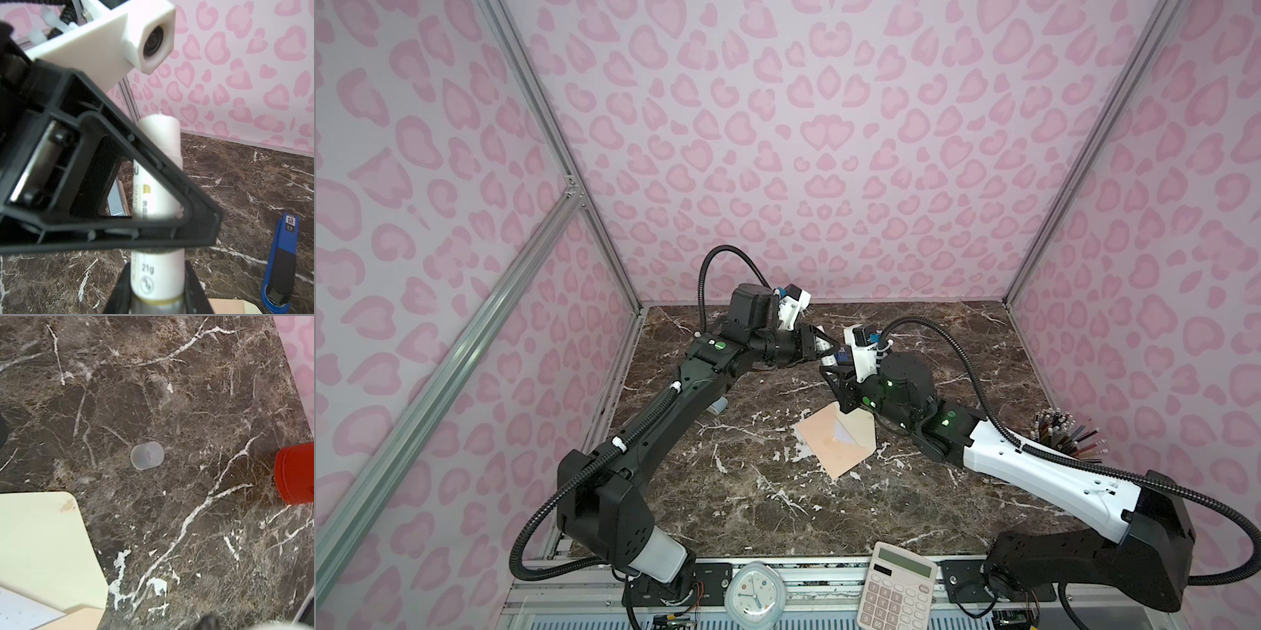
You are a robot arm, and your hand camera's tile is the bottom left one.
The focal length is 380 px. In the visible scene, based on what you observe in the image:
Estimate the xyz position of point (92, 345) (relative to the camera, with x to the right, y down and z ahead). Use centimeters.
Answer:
(-6.3, -12.5, 41.9)

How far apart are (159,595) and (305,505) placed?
313 mm

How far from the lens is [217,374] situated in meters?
0.53

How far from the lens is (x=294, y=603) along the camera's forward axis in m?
0.58

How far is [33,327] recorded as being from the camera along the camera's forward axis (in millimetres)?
387

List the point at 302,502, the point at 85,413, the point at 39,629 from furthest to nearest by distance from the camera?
1. the point at 302,502
2. the point at 85,413
3. the point at 39,629

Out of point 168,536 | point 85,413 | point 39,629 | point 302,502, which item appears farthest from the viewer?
point 302,502

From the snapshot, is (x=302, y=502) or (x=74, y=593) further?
(x=302, y=502)

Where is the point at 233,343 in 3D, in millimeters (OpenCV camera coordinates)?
(113, -183, 557)

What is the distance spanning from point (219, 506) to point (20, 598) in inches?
9.22

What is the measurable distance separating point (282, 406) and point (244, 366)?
4.14 inches

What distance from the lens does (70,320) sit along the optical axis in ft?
1.33

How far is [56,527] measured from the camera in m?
0.38

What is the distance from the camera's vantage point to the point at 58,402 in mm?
394

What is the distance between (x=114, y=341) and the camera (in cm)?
43.4

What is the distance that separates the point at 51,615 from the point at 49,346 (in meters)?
0.22

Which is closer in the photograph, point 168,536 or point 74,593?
point 74,593

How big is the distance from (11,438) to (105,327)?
14.7cm

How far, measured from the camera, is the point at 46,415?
38.6cm

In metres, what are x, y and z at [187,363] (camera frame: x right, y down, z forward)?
(0.039, -0.133, 0.496)

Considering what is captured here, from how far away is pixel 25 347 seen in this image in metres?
0.38

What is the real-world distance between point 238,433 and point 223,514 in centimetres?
11.2

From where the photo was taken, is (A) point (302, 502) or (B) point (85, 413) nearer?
(B) point (85, 413)
